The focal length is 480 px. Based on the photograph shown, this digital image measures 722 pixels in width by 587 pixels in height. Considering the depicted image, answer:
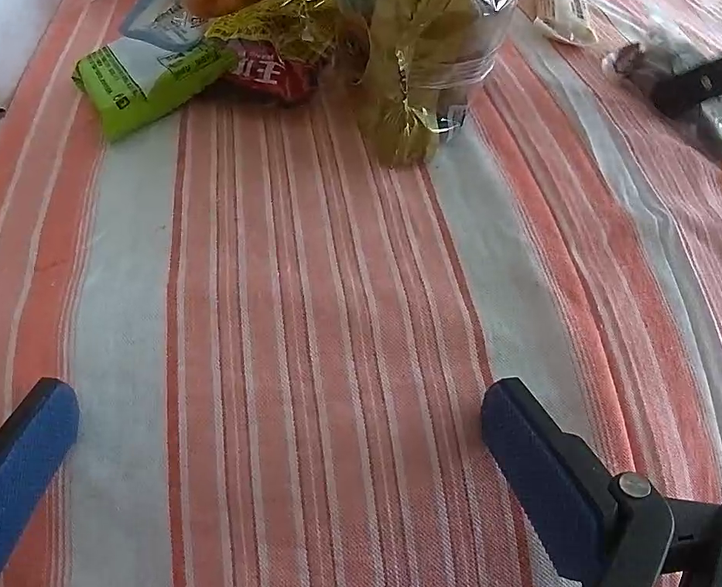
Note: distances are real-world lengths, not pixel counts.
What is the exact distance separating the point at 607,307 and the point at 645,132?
4.72 inches

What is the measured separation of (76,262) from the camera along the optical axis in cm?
12.9

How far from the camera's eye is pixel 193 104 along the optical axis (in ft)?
0.55

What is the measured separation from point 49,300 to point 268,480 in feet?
0.28

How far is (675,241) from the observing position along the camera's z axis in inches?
6.71

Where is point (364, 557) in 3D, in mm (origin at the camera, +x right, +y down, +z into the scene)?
(3, 64, 104)

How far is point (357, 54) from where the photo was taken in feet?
0.49

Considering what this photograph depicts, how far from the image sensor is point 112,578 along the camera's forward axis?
0.09 meters

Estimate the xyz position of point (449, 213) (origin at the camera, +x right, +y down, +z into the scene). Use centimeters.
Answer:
(3.0, -2.6, 15.8)

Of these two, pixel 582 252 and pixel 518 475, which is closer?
pixel 518 475

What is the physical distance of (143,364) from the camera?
0.12 metres

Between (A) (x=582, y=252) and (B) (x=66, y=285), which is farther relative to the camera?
(A) (x=582, y=252)

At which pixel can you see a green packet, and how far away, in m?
[153,84], 0.148 m

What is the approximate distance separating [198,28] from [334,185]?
80 millimetres

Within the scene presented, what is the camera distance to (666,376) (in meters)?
0.14

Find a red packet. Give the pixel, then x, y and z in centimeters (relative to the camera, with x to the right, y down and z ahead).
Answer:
(270, 73), at (-3.3, -8.3, 16.5)

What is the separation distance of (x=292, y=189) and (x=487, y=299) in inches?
2.84

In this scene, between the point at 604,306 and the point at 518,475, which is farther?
the point at 604,306

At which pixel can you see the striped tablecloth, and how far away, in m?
(270,270), 0.138 m

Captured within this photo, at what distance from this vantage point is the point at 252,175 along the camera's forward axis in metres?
0.15
